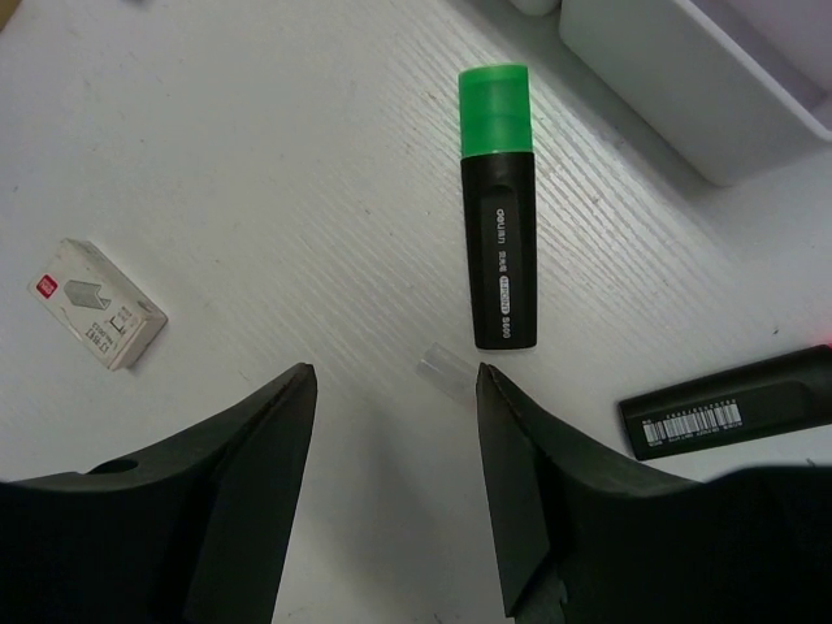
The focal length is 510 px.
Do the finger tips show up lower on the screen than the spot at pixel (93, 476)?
no
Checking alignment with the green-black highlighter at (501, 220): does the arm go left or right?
right
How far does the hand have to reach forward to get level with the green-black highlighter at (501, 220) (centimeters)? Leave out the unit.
6.6
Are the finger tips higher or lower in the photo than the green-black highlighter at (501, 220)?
lower
